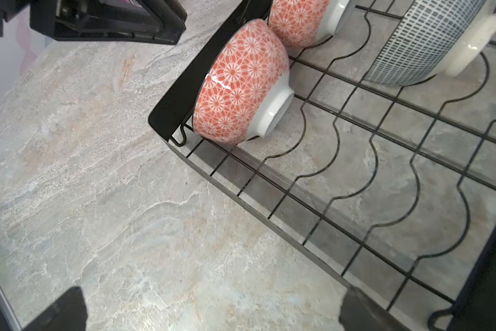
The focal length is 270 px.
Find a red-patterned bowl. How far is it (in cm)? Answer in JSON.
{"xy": [243, 100], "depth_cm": 22.5}
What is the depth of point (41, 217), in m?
0.359
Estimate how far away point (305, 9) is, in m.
0.256
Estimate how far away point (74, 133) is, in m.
0.401
